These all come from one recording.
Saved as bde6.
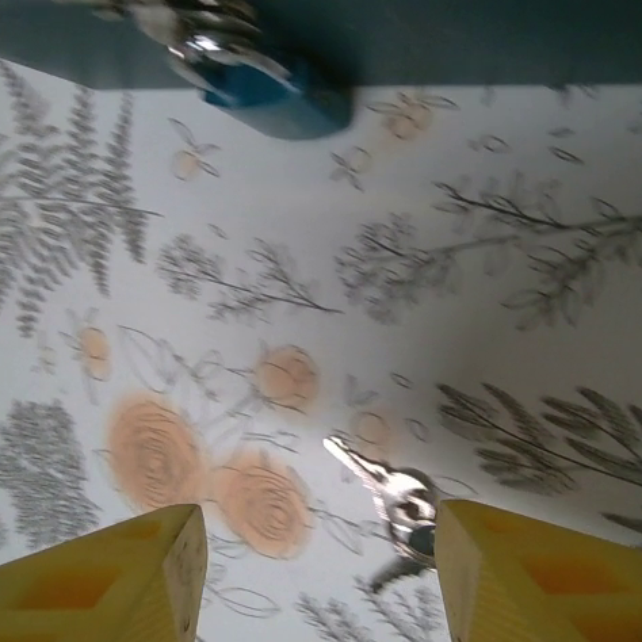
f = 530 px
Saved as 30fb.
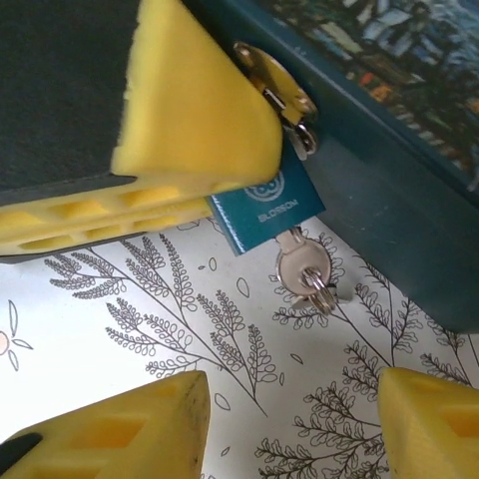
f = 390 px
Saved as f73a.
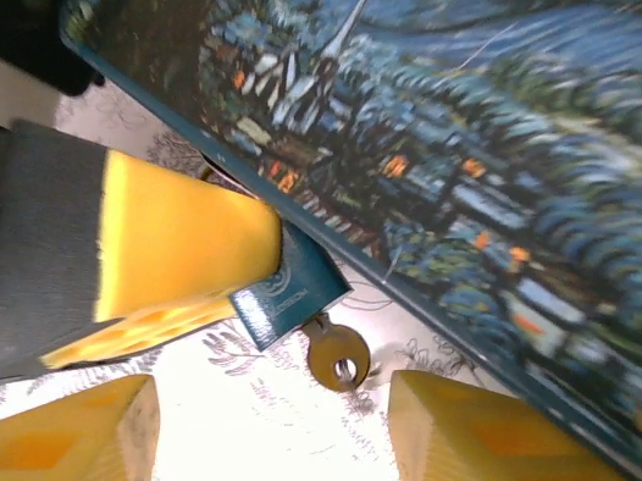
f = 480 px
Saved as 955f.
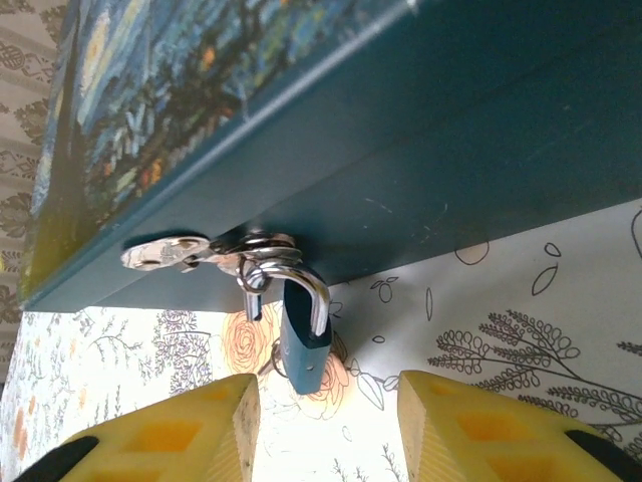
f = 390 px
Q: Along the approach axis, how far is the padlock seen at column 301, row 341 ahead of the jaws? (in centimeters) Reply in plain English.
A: Looks like 1.0 cm.
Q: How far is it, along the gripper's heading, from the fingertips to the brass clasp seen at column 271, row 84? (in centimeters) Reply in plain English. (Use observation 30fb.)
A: 1.5 cm from the fingertips.
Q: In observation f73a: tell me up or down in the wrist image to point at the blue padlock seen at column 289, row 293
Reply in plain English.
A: It has to go up to point at the blue padlock seen at column 289, row 293.
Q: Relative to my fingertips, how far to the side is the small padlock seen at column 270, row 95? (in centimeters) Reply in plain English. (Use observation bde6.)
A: Estimate: 1.0 cm left.
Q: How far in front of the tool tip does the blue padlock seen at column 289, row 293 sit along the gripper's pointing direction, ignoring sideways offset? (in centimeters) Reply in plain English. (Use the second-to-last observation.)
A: Approximately 1.6 cm.
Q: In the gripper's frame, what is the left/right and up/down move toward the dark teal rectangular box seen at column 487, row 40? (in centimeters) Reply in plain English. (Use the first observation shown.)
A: 2.9 cm right and 7.8 cm up to line up with the dark teal rectangular box seen at column 487, row 40.
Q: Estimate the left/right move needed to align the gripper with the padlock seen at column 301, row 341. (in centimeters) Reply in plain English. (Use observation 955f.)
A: Just about 0.7 cm left.
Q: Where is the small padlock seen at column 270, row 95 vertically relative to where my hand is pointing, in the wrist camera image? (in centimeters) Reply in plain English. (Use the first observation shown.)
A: Jog 6.9 cm up.
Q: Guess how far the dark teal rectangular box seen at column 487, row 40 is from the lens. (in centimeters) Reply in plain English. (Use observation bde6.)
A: Looks like 9.0 cm.
